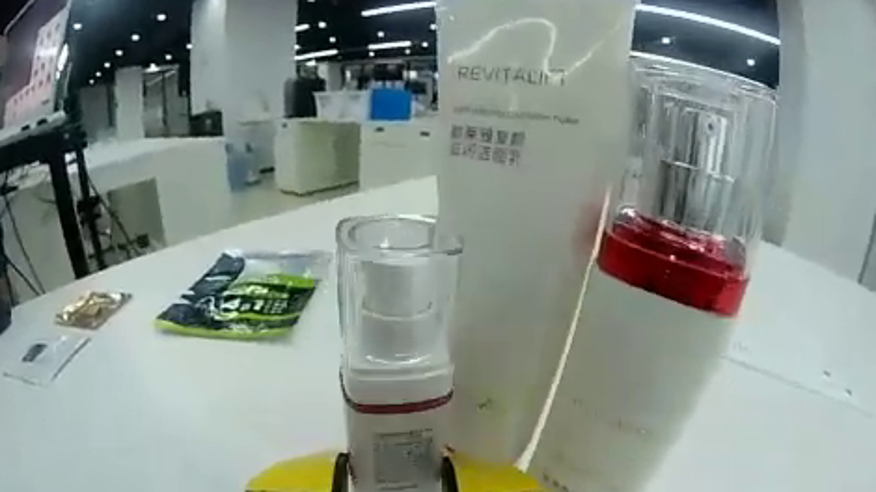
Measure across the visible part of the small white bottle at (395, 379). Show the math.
True size: about 2.7 cm
Edges: (342, 379), (451, 379)
Size in pixels = 451 - 342 = 109 px
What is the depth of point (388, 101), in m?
2.74
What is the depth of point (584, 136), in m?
0.08
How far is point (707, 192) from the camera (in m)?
0.06
